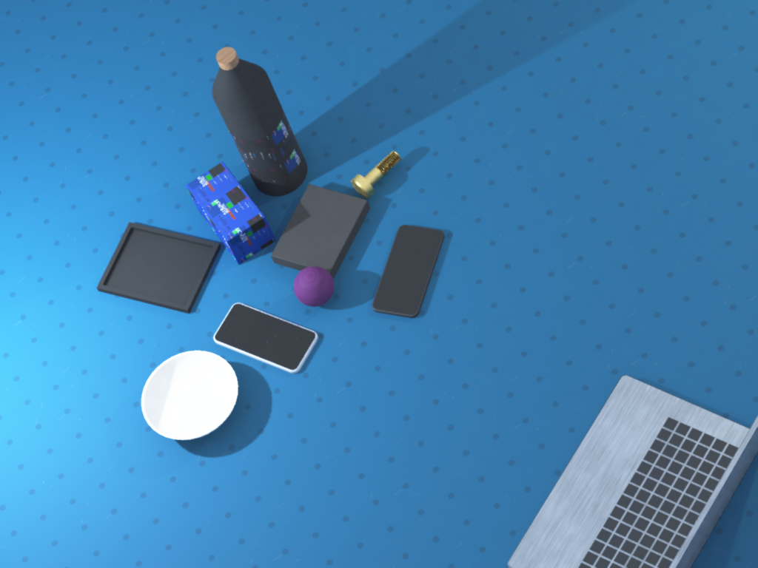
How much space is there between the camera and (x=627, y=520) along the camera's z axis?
3.108 metres

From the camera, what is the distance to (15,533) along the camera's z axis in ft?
10.906

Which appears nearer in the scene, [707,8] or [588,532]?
[588,532]

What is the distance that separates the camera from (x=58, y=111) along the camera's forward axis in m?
3.716

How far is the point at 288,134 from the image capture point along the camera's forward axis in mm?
3445

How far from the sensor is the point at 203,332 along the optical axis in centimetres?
343.3

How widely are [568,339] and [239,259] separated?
1.749 ft

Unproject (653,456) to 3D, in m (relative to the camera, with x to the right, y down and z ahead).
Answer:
(0.380, 0.239, 3.148)

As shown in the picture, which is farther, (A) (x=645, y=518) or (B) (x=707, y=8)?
(B) (x=707, y=8)

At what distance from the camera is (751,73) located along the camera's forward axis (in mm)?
3455

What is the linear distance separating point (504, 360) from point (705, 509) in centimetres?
50.9

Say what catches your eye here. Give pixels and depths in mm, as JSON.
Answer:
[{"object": "phone", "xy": [266, 337], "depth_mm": 3393}, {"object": "bolt", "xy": [374, 175], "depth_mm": 3478}]

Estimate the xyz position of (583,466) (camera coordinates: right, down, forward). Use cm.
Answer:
(28.5, 25.4, 316.5)

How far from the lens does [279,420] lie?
3.325 meters

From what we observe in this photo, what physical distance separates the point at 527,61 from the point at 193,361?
712mm

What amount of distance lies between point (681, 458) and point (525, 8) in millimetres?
850

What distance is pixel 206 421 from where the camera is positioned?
334.7 centimetres
